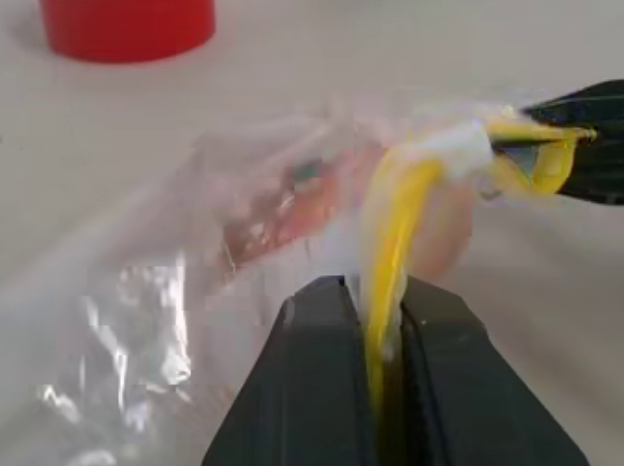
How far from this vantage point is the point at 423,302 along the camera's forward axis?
8.0cm

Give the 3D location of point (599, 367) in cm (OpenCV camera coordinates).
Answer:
(9.1, 4.3, 23.4)

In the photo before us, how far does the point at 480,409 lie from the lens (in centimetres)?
6.6

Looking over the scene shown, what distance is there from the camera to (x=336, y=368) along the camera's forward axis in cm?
7.0

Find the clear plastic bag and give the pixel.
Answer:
[165, 291]

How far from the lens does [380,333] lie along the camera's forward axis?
79mm

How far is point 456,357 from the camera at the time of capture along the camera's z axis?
2.82 inches

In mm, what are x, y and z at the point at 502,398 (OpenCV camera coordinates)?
(18, 15, 68)

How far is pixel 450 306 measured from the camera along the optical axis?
8.0 cm

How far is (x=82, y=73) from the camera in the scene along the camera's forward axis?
1.436 ft

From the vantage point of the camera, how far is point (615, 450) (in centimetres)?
21.0

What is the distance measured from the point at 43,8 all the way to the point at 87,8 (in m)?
0.037
